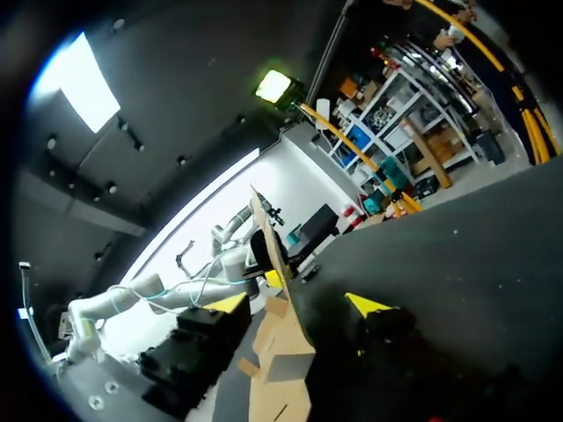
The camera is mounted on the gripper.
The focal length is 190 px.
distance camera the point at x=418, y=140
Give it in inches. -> 65.5in
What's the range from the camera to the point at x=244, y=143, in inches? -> 134.2in
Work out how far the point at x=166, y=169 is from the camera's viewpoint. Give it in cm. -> 262.7cm
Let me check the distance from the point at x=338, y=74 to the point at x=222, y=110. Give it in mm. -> 2113mm
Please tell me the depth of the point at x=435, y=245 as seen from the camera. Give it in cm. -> 23.8cm
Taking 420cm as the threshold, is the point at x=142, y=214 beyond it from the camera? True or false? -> false
